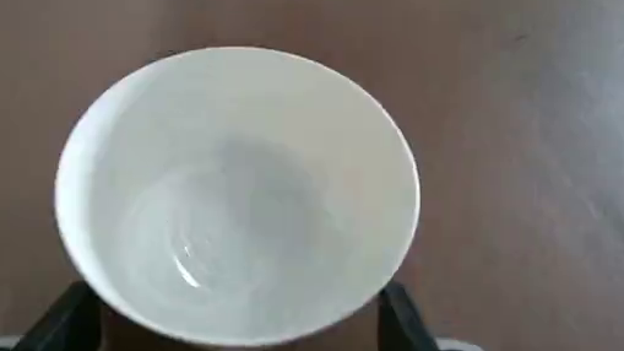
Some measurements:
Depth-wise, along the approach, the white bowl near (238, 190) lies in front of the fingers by 3 centimetres.
